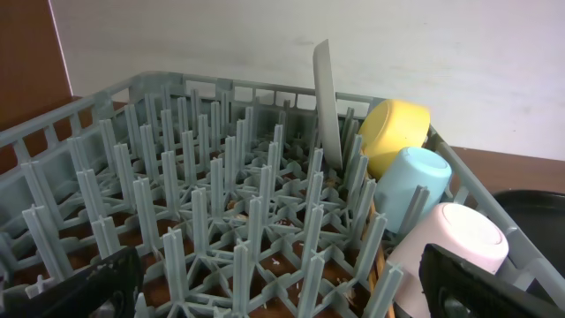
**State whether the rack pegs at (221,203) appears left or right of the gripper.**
left

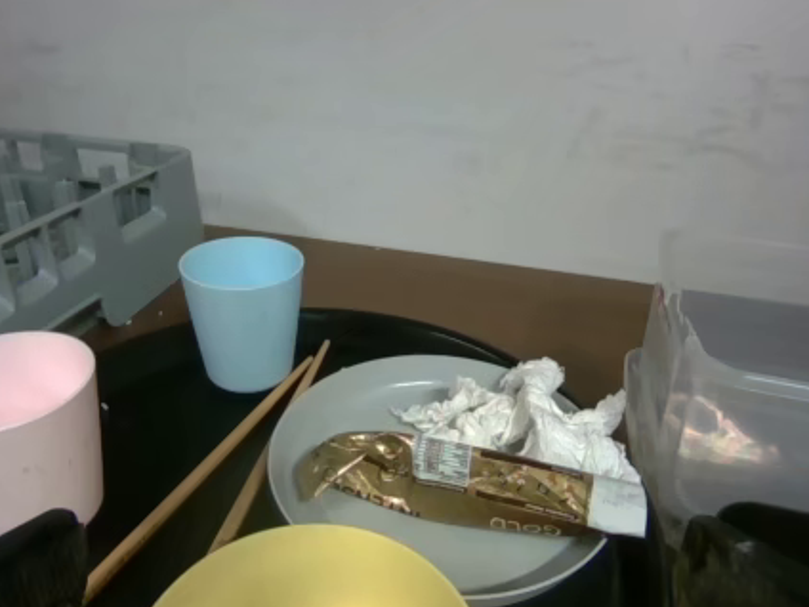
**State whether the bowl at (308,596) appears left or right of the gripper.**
left

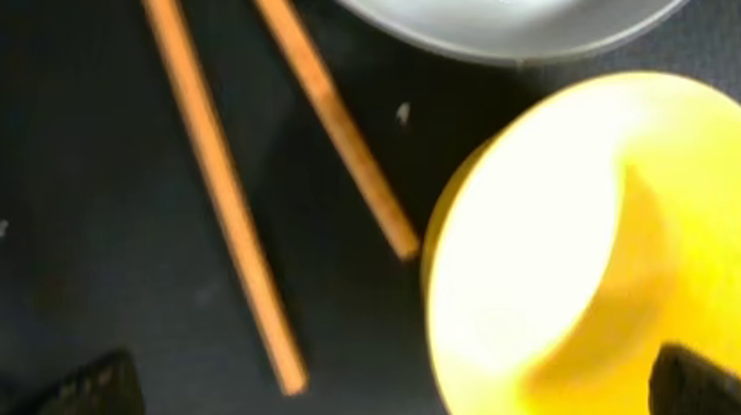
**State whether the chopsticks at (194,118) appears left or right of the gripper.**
left

